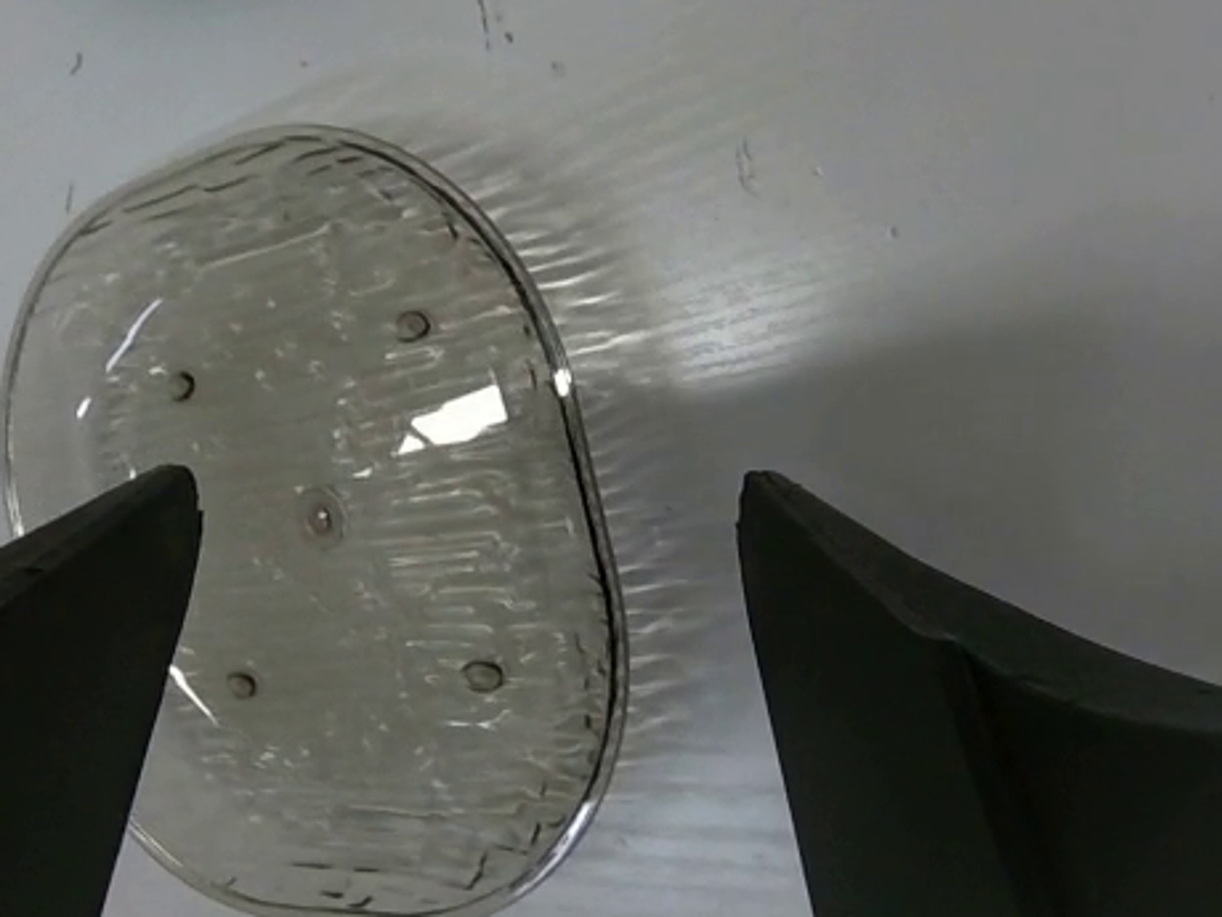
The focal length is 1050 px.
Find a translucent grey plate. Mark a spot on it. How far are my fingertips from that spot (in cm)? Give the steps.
Where the fingertips would meet: pixel (463, 493), depth ≈ 14.9 cm
Translucent grey plate: pixel (288, 314), depth ≈ 20.8 cm
Ahead = object depth - fingertip depth = 20.8 - 14.9 = 5.9 cm
Right of the fingertips ≈ -3.7 cm
Down from the fingertips ≈ -2.8 cm
Straight-line distance = √(ahead² + right² + down²) = √(5.9² + (-3.7)² + (-2.8)²) = 7.5 cm
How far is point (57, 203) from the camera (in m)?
0.243
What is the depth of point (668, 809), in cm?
17.5
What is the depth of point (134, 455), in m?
0.234
